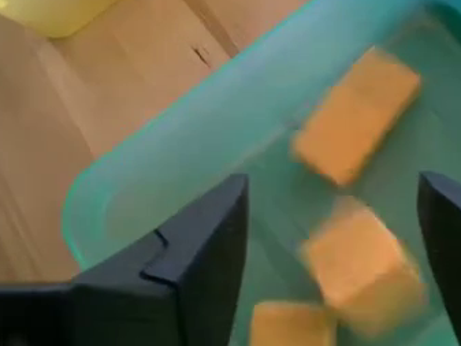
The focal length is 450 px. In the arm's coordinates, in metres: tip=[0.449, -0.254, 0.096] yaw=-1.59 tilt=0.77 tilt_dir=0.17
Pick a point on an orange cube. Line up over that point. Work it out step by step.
Orange cube: pixel (361, 265)
Going straight down, the gripper lands at: (355, 230)
Error right in the picture ≈ 0.001 m
Error up in the picture ≈ -0.013 m
Picture right, in the arm's axes = (cos(yaw), sin(yaw)) = (cos(-1.59), sin(-1.59)) = (-0.019, -1.000)
Picture up, in the arm's axes = (-sin(yaw), cos(yaw)) = (1.000, -0.019)
Move = error right · picture right + error up · picture up = 0.001 · (-0.019, -1.000) + (-0.013) · (1.000, -0.019) = (-0.013, -0.001) m
Target = tip + move = (0.449, -0.254) + (-0.013, -0.001) = (0.436, -0.255) m
Distance to move = √((-0.013)² + (-0.001)²) = 0.013 m
Lined up before the move (within 0.02 m)? 0.013 < 0.02, so yes
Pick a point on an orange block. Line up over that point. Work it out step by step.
Orange block: pixel (346, 127)
Going straight down, the gripper lands at: (355, 230)
Error right in the picture ≈ -0.003 m
Error up in the picture ≈ 0.047 m
Picture right, in the arm's axes = (cos(yaw), sin(yaw)) = (cos(-1.59), sin(-1.59)) = (-0.019, -1.000)
Picture up, in the arm's axes = (-sin(yaw), cos(yaw)) = (1.000, -0.019)
Move = error right · picture right + error up · picture up = -0.003 · (-0.019, -1.000) + 0.047 · (1.000, -0.019) = (0.047, 0.002) m
Target = tip + move = (0.449, -0.254) + (0.047, 0.002) = (0.496, -0.252) m
Distance to move = √(0.047² + 0.002²) = 0.047 m
Lined up before the move (within 0.02 m)? 0.047 ≥ 0.02, so no
